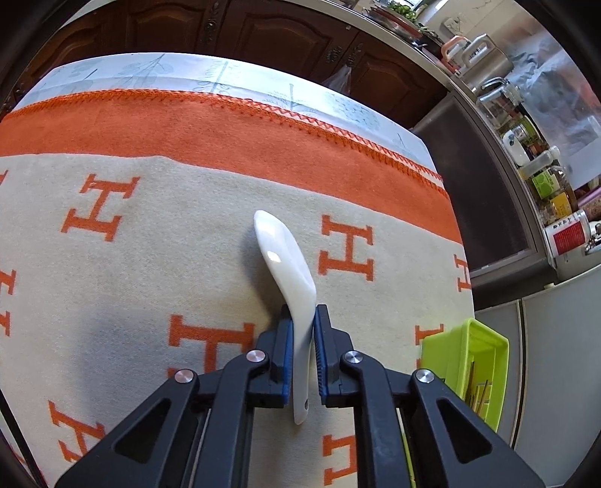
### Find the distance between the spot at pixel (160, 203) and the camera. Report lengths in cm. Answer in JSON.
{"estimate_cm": 11.8}

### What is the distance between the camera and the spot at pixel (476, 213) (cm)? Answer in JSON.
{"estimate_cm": 47.3}

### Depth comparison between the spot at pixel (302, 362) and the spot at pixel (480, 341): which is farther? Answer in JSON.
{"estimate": "spot at pixel (480, 341)"}

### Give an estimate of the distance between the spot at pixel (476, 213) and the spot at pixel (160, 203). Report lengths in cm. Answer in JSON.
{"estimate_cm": 66.3}

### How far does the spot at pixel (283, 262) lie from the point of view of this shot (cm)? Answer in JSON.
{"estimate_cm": 11.7}

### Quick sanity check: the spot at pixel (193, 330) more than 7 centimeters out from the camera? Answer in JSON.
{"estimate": true}

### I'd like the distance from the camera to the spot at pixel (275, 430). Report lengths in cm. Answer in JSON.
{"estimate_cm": 10.1}

